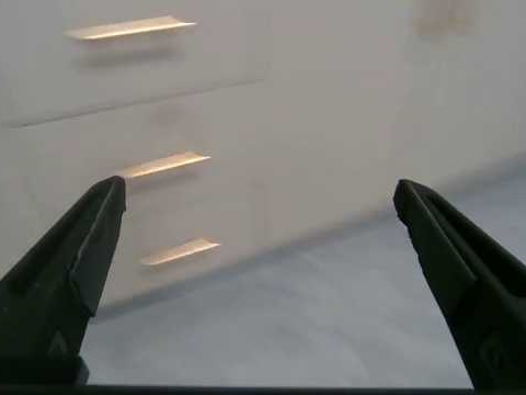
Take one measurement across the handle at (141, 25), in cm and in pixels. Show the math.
True span ≈ 15.5 cm
Edge pixels: (71, 36), (182, 20)
Span in the image = sqrt((182 - 71)^2 + (36 - 20)^2) = 112 px
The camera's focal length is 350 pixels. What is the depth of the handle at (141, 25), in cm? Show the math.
Depth = focal length * true span / span in the image = 350 * 15.5 / 112 = 48.4 cm
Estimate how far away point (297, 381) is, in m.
0.739
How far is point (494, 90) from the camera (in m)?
0.889
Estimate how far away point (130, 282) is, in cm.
75.5
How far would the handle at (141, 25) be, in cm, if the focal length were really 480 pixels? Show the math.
Depth = focal length * true span / span in the image = 480 * 15.5 / 112 = 66.4 cm
